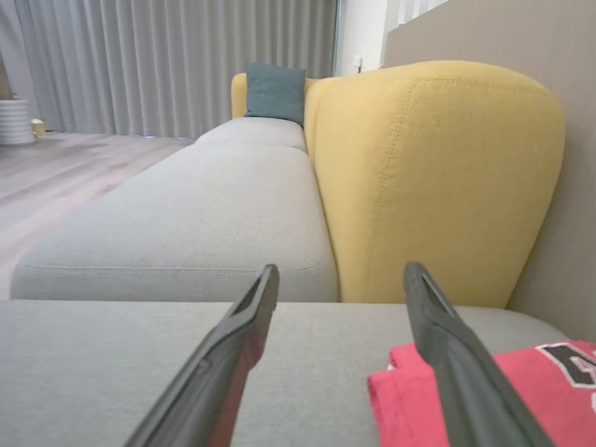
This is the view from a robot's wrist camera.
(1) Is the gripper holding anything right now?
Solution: No, its jaws are open and nothing is gripped between them.
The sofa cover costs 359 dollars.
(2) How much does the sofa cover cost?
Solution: The sofa cover costs 359 dollars.
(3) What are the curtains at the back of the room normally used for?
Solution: They are normally used to cover a window and block light or give privacy.
(4) Estimate the distance between the camera and pixel (228,29). [millimeters] Tell me briefly.
Solution: 3247 mm, roughly.
(5) Estimate depth: the teal pillow located at (275,91). [millimeters] Tell me briefly.
Solution: It's roughly 2552 mm from the lens.
(6) Distance of the yellow backrest located at (437,186) from the lens? [millimeters] Tell me briefly.
Solution: Roughly 425 mm.
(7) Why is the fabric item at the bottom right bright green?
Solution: It isn't green; the fabric item at the bottom right is red or pinkish-red.
